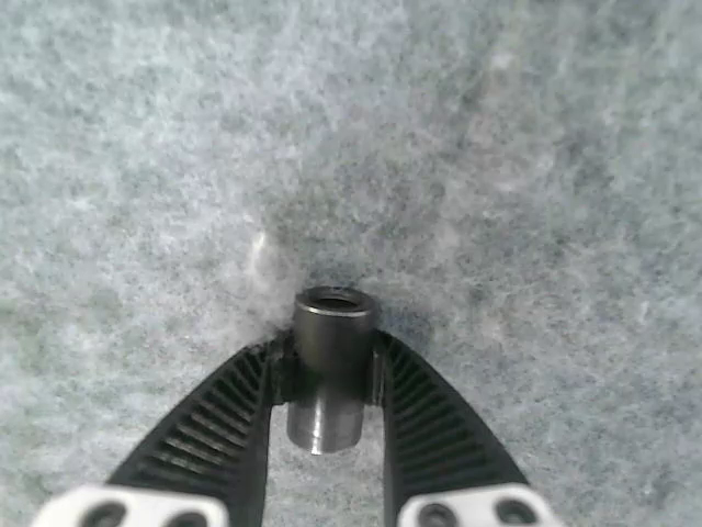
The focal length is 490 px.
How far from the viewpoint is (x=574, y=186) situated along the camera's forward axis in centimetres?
10.7

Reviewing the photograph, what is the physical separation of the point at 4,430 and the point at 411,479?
0.11 meters

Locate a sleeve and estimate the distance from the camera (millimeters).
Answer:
[332, 328], 105 millimeters

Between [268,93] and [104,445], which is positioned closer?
[268,93]

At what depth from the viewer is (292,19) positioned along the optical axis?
9.9 centimetres

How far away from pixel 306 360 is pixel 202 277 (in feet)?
0.11

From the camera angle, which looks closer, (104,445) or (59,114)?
(59,114)

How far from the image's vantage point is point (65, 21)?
10.0 cm

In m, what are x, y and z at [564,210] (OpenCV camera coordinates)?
(0.044, -0.012, 0.109)

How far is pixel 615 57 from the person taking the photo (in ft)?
0.32

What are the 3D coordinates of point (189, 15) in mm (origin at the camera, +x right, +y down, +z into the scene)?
(-35, -50, 99)

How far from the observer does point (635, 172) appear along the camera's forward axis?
0.11 m

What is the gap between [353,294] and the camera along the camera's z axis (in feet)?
0.38

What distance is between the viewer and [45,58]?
10.2 centimetres

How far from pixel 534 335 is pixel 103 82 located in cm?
11.1

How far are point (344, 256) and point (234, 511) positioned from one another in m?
0.06

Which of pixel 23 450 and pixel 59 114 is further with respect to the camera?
pixel 23 450

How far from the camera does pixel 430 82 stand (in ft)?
0.33
